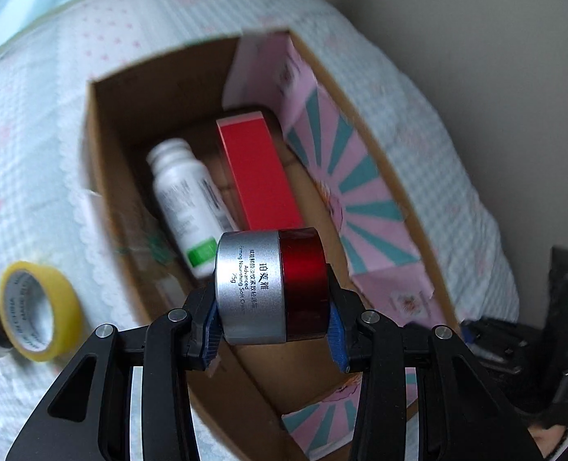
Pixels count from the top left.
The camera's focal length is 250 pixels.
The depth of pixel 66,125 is 18.7 centimetres.
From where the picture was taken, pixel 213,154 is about 22.2 centimetres away.
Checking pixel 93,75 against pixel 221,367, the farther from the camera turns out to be pixel 93,75.
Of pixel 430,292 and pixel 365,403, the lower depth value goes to pixel 365,403.
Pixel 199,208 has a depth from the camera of 16.8 centimetres.
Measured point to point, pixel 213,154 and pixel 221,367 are 18.2 centimetres apart.
